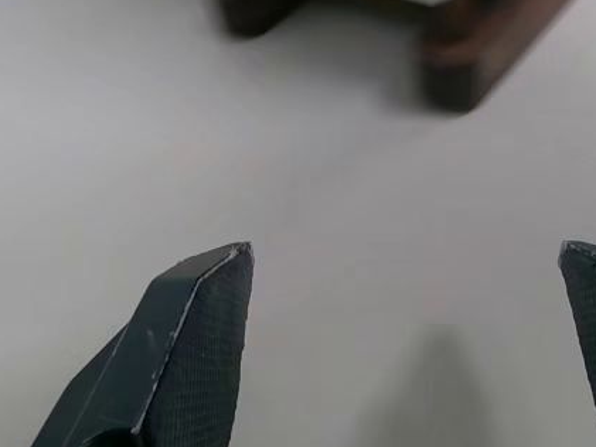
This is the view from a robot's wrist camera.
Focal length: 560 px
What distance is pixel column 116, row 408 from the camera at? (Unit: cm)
6.2 cm
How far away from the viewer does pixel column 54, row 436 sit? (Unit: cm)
6.2 cm
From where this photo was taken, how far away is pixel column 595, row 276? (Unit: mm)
86 mm
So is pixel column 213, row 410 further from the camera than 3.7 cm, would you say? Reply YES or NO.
YES
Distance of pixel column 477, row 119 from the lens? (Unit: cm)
16.6 cm
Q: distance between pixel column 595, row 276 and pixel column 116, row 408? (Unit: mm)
72 mm
